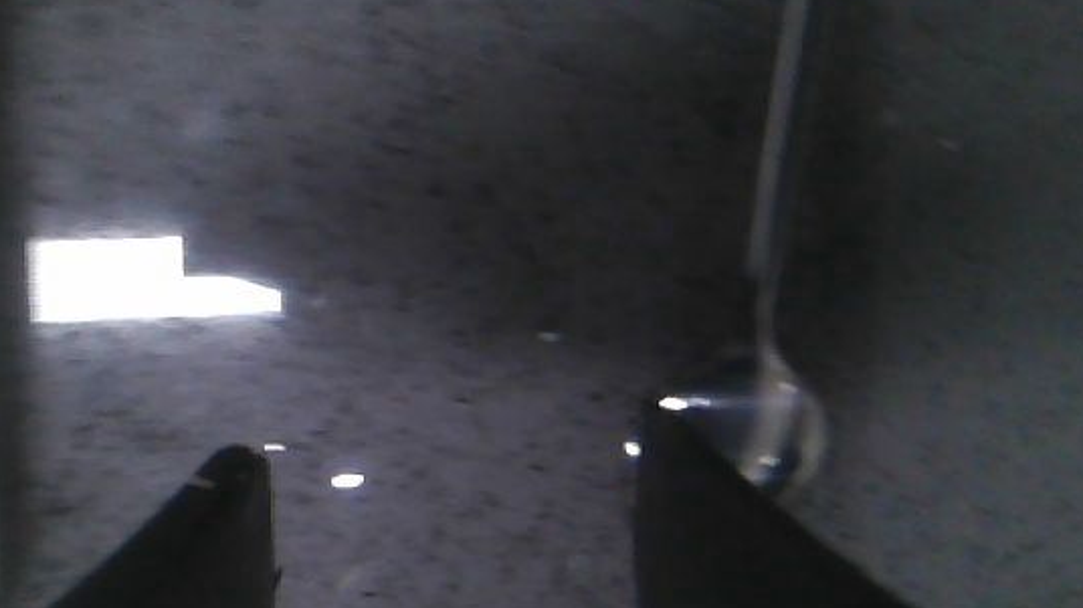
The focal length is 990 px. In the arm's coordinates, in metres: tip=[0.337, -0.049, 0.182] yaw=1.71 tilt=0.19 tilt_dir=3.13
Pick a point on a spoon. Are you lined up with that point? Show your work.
Spoon: at (750, 404)
Going straight down, the gripper lands at: (450, 349)
Gap right in the image ≈ 0.057 m
Gap up in the image ≈ -0.013 m
Image right, in the arm's axes = (cos(yaw), sin(yaw)) = (cos(1.71), sin(1.71)) = (-0.139, 0.990)
Image up, in the arm's axes = (-sin(yaw), cos(yaw)) = (-0.990, -0.139)
Move = gap right × image right + gap up × image up = 0.057 × (-0.139, 0.990) + (-0.013) × (-0.990, -0.139) = (0.005, 0.058) m
Goal = tip + move = (0.337, -0.049) + (0.005, 0.058) = (0.342, 0.009) m
Length of the move = √(0.005² + 0.058²) = 0.058 m
Lined up (within 0.02 m)? 0.058 ≥ 0.02, so no
